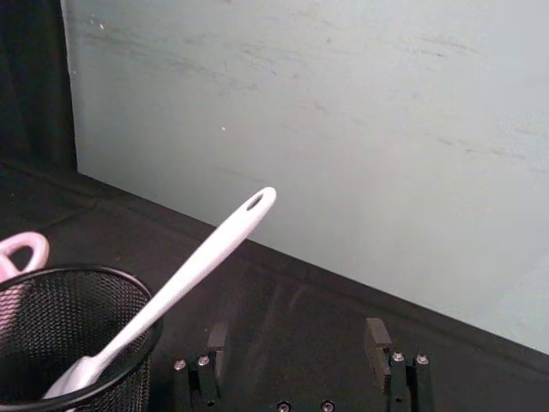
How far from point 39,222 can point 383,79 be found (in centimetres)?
56.7

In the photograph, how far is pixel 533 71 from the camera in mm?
523

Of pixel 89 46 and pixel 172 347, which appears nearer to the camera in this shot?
pixel 172 347

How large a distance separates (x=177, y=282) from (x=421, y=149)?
1.890ft

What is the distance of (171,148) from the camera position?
80.4 cm

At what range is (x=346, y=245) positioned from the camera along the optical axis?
29.40 inches

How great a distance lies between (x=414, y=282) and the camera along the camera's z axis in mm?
728

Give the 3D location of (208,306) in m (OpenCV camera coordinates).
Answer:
(-0.066, 0.100, 0.336)

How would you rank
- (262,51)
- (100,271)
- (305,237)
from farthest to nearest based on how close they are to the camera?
(305,237) > (262,51) > (100,271)

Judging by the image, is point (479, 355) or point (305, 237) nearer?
point (479, 355)

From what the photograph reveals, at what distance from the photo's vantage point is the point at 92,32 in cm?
75.8

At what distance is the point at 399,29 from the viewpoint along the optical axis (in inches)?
22.05

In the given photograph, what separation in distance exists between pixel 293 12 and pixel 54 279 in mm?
590

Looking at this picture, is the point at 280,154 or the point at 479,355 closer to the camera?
the point at 479,355

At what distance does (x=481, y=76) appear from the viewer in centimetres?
54.8

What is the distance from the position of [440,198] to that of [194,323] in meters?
0.524

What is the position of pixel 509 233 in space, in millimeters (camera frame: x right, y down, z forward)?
(440, 49, 624)

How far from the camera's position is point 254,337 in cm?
31.6

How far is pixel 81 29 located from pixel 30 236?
28.15 inches

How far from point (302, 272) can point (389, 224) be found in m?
0.362

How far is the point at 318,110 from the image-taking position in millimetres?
656

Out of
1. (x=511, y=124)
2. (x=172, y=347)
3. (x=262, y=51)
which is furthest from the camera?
(x=262, y=51)

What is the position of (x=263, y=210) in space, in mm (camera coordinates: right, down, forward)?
(-5, 2, 162)
